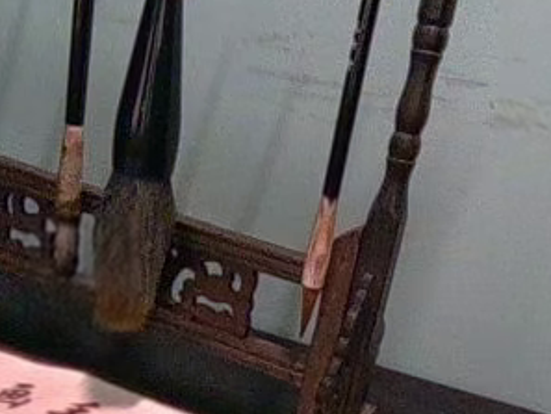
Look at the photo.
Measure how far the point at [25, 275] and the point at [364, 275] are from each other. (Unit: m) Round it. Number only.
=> 0.17
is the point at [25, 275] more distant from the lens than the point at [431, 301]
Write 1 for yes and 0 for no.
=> 0
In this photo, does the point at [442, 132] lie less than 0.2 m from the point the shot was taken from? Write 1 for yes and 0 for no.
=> 0
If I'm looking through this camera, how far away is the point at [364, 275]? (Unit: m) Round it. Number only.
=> 0.29
